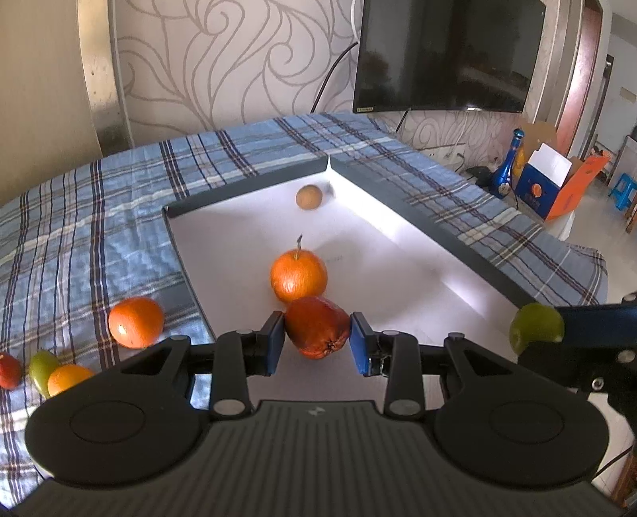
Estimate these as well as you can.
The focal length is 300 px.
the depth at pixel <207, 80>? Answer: I'd say 0.466 m.
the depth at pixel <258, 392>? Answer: I'd say 0.154 m.
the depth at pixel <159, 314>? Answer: I'd say 0.172 m.
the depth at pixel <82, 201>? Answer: I'd say 0.288 m.
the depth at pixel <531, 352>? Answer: I'd say 0.089 m.
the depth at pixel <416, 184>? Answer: I'd say 0.347 m.
